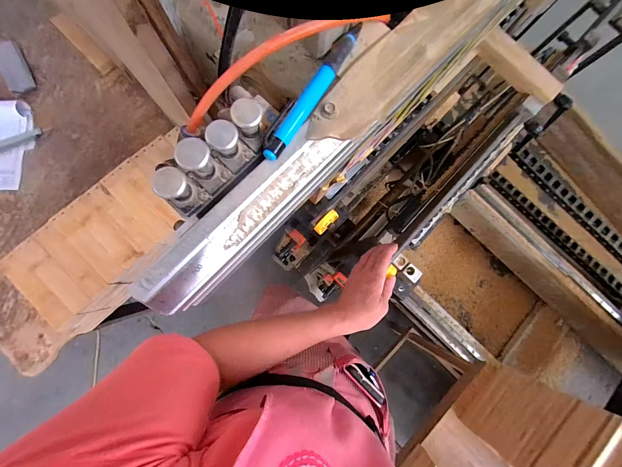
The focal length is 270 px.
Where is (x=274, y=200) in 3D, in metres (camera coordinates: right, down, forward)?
(-0.027, -0.024, 0.195)

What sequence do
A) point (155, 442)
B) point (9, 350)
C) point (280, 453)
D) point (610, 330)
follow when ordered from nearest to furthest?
point (155, 442), point (280, 453), point (9, 350), point (610, 330)

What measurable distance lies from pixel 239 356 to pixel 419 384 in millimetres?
1260

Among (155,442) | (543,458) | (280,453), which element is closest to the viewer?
(155,442)

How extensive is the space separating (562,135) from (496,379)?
1264 mm

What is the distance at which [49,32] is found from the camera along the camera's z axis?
0.75m

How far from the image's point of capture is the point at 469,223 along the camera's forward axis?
51.96 inches

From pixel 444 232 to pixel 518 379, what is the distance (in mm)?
851

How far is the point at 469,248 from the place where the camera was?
4.534 feet

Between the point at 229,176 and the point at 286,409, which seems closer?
the point at 229,176

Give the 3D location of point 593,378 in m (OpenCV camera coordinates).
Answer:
(1.402, 0.720, 1.316)

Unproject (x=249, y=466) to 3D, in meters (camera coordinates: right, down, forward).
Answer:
(-0.040, 0.149, 0.170)

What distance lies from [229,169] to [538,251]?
135.2 centimetres

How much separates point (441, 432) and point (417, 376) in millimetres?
687

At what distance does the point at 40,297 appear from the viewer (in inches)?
21.50

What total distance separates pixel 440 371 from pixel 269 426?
128.4 centimetres

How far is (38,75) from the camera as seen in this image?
779 millimetres

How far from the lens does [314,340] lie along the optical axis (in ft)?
1.21

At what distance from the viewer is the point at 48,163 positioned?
739mm

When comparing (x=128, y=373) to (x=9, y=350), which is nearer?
(x=128, y=373)

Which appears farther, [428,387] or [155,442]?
[428,387]

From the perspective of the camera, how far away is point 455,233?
1.38 m

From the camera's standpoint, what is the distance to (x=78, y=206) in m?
0.56
